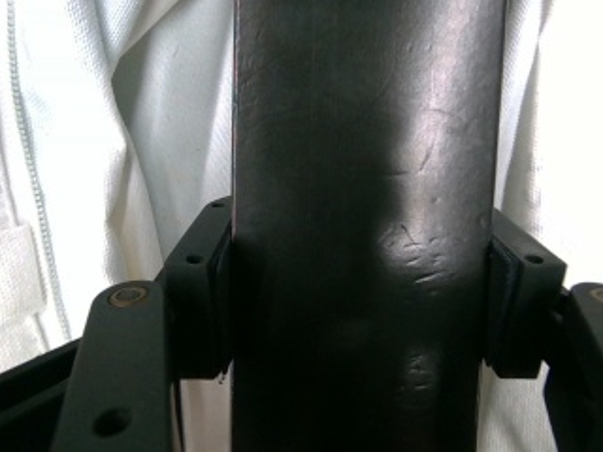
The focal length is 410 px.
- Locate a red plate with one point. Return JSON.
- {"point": null}
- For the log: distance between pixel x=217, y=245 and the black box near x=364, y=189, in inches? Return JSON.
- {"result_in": 1.2}
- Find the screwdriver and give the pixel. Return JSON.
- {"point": null}
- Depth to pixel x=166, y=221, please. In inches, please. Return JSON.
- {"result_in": 6.4}
